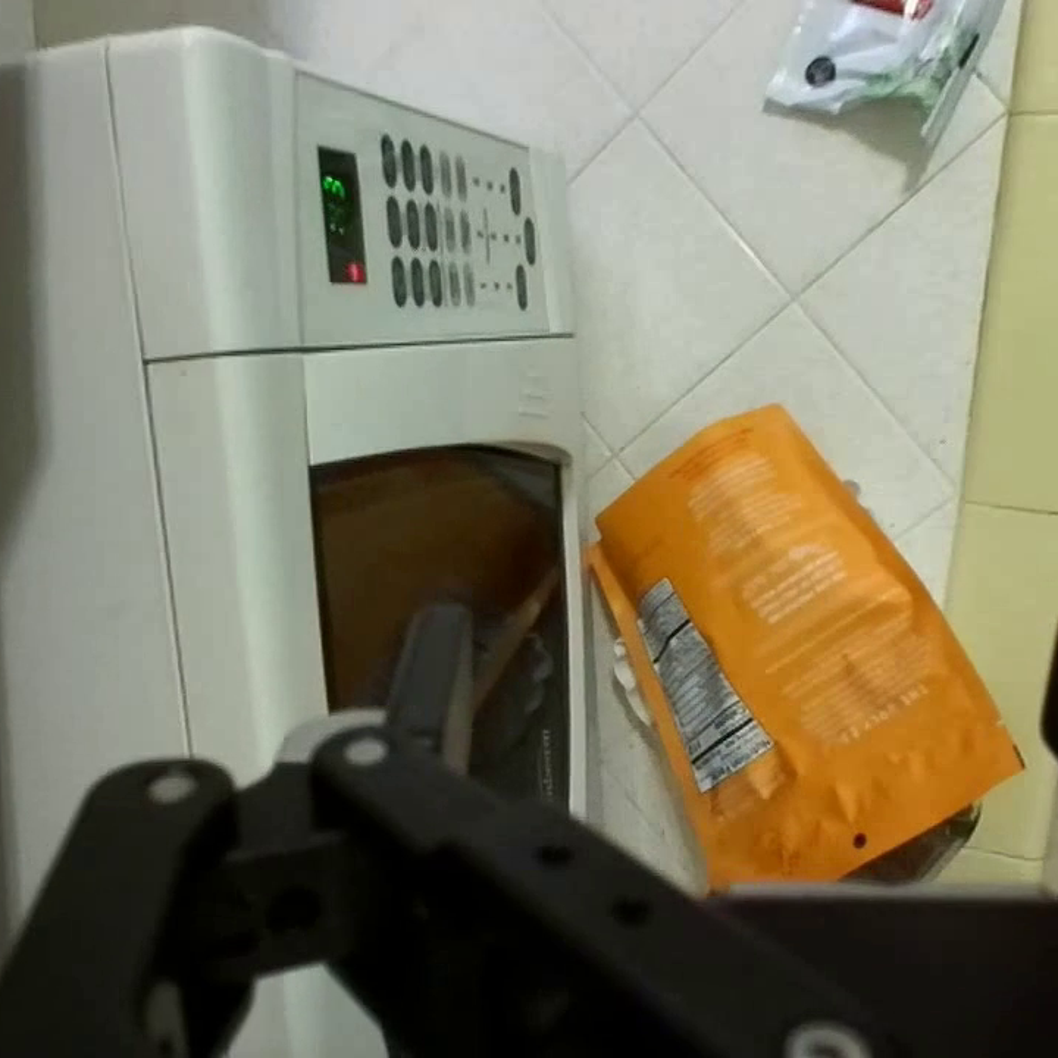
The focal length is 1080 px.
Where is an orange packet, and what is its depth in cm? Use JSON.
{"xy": [826, 717], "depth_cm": 41.2}
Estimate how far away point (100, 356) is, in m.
0.286
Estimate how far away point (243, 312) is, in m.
0.276
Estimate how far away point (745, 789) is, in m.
0.430
